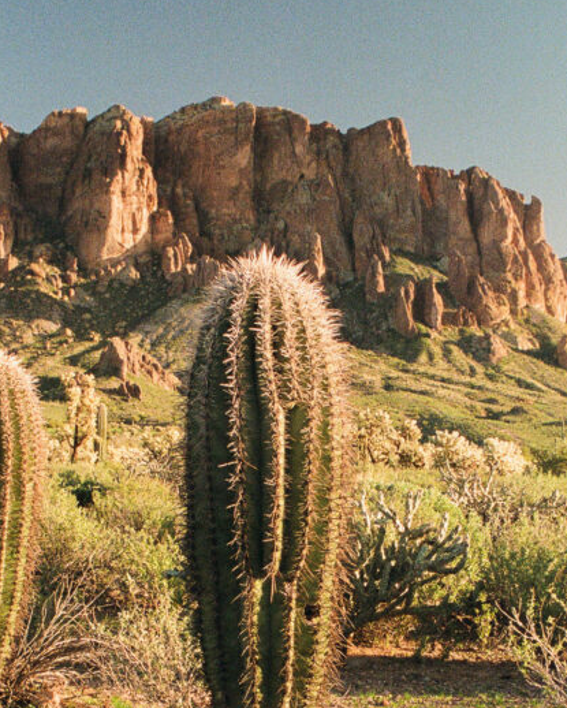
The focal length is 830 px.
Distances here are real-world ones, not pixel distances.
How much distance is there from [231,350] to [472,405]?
58055mm

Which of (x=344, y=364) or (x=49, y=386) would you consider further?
(x=49, y=386)

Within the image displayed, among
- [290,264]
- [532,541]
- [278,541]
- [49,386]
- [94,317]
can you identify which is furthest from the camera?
[94,317]

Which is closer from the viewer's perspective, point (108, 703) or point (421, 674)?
point (108, 703)

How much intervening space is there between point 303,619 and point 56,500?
6.15 meters

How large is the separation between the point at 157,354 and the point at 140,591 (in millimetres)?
61824

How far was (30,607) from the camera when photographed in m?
5.71

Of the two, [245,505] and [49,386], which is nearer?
[245,505]

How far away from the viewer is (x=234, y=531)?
3795 millimetres

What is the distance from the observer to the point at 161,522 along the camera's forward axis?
30.2ft

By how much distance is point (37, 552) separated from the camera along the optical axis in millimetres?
5685

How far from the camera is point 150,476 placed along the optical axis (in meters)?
15.0

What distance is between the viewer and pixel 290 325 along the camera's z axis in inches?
160

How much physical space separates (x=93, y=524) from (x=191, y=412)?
5.04 m

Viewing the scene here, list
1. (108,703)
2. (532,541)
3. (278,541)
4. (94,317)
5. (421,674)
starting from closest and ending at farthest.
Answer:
1. (278,541)
2. (108,703)
3. (421,674)
4. (532,541)
5. (94,317)

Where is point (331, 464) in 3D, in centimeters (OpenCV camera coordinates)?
(23, 54, 399)

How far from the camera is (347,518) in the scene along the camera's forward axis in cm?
417

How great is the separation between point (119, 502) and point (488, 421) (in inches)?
1872

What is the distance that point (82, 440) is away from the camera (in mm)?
19691

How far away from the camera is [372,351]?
7365 cm

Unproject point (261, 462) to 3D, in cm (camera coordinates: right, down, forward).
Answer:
(-10, 51, 382)

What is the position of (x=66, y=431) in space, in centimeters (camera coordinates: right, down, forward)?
(-544, 196, 2071)

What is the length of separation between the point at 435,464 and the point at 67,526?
45.6 feet
